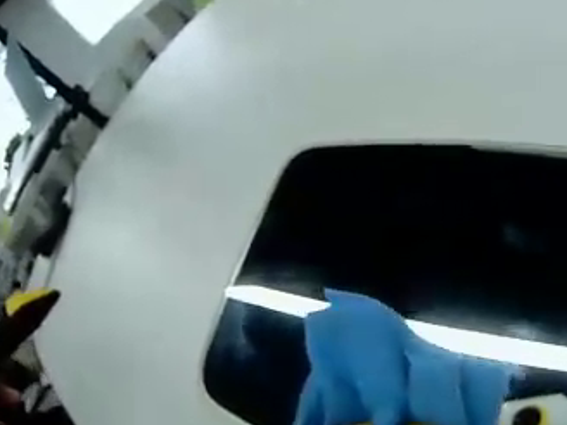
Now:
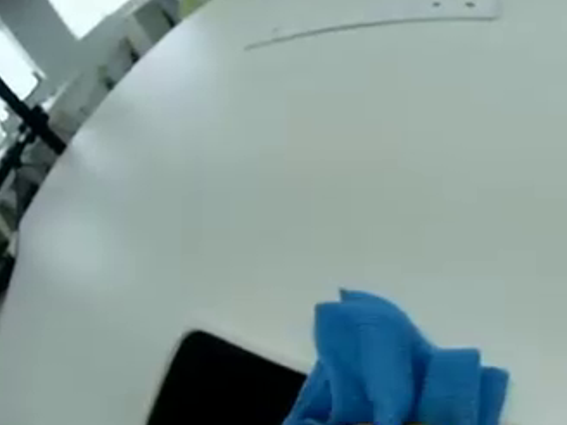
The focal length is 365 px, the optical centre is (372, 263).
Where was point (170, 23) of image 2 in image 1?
[184, 18]
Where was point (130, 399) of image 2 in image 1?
[220, 232]
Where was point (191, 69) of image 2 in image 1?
[239, 21]
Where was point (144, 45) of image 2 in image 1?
[160, 42]
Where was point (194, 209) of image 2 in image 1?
[275, 91]
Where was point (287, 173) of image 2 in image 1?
[356, 51]
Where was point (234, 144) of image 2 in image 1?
[302, 48]
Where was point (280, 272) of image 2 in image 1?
[364, 100]
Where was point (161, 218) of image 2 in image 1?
[242, 106]
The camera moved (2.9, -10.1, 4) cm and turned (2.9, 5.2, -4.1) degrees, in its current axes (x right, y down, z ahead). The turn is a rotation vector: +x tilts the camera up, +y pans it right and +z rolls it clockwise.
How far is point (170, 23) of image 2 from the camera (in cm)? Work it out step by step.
In image 1: (184, 18)
Lens distortion: too large to triangulate
Depth ≈ 316.6 cm
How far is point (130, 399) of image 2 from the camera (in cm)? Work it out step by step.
In image 1: (220, 232)
Lens distortion: too large to triangulate
Depth ≈ 17.7 cm
